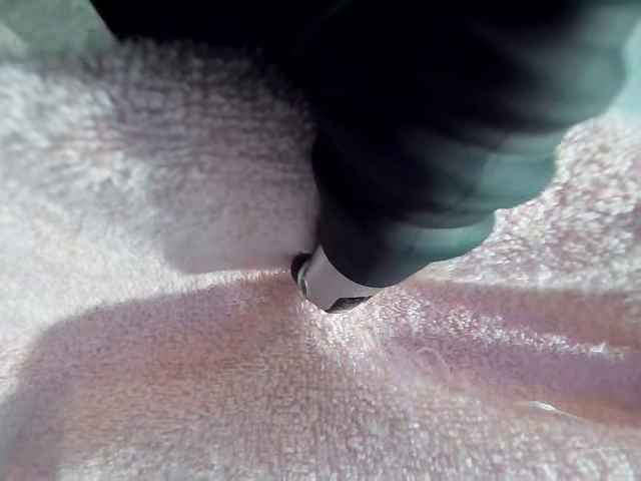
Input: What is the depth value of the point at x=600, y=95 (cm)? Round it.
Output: 4cm
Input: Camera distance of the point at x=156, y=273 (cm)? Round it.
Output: 11cm
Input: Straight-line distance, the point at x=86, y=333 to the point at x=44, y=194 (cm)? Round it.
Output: 5cm
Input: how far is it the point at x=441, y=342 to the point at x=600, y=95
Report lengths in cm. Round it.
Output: 8cm
